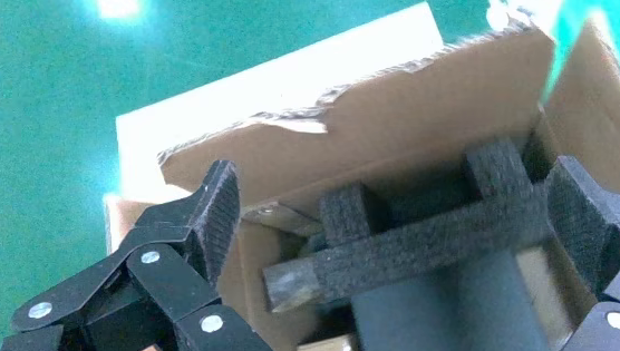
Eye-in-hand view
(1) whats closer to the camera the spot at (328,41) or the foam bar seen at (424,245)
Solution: The nearer one is the foam bar seen at (424,245).
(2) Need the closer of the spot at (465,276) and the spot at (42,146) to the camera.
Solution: Looks like the spot at (465,276).
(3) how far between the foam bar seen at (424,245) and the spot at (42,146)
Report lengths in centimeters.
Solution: I get 42.7 cm.
